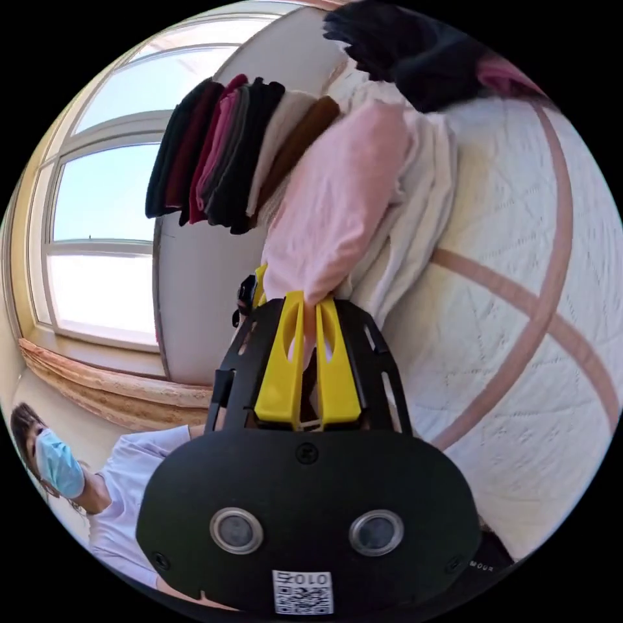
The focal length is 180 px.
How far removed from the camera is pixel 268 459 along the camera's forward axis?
0.042 metres

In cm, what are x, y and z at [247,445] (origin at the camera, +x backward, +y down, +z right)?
(-4.5, 3.8, -2.0)

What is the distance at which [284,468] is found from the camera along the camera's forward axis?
0.041 metres

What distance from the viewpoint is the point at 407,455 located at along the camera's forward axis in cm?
4.2

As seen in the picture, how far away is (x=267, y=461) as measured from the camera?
0.042m

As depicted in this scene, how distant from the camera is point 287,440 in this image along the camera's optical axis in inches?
1.85

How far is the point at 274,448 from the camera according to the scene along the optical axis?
45 mm

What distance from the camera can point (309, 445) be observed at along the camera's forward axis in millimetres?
47

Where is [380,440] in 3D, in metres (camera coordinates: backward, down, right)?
(-0.046, 0.038, 0.021)

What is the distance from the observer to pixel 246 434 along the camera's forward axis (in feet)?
0.156

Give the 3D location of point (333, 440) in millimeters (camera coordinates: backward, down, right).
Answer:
(-47, 37, 6)

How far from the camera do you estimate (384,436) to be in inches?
1.86
